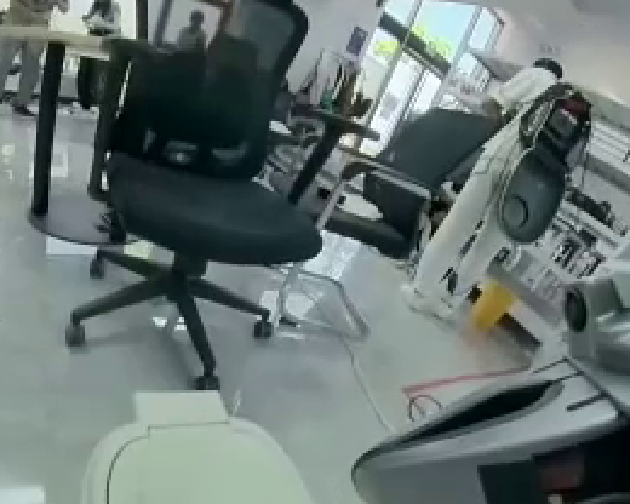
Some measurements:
Tell me the distance from the viewpoint to the point at (245, 338). Measure in m. Answer in a sentence. From the lens, the point at (245, 338) is about 1.18 m away.
which of the point at (228, 447) and the point at (476, 115) does the camera see from farther away
Answer in a sentence. Measured from the camera, the farther of the point at (228, 447) and the point at (476, 115) is the point at (476, 115).
Could you estimate how much farther the point at (558, 311) is from the camera than the point at (352, 255)? Measure in m. Answer in a sentence. The front-to-back separation from the point at (352, 255) back to the point at (558, 311) is 0.52 m.
Which is farther out, the point at (464, 117) or the point at (413, 461)? Answer in a sentence. Of the two, the point at (464, 117) and the point at (413, 461), the farther is the point at (464, 117).
Work out how far the point at (464, 117) is from the point at (228, 447). Measure in m. Answer in a sentence. distance from the point at (464, 117) to the point at (228, 447) is roughly 1.48 m
The point at (558, 311) from the point at (245, 338), distance? Measure in m. Answer in a sentence. The actual distance between the point at (558, 311) and the point at (245, 338) is close to 3.04 m.
